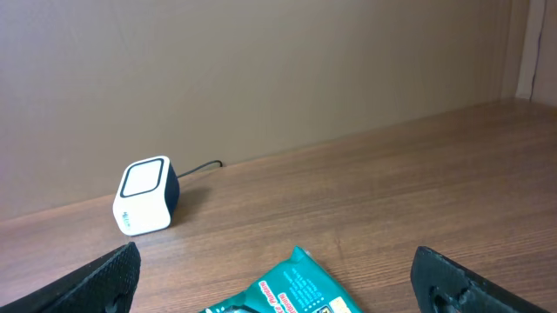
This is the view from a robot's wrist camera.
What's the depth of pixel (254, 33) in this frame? approx. 20.8 in
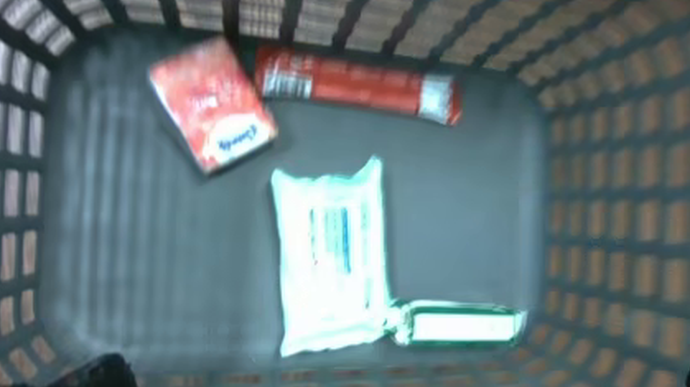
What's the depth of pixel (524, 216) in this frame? approx. 16.5 in
